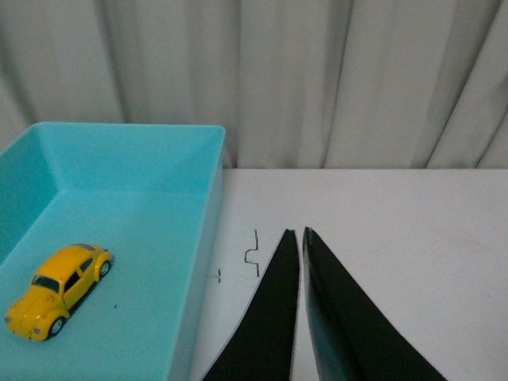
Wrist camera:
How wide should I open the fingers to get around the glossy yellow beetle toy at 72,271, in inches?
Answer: 1.8 inches
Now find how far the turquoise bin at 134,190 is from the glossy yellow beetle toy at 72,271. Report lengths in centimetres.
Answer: 17.6 centimetres
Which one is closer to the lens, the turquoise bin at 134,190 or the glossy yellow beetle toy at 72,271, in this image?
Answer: the glossy yellow beetle toy
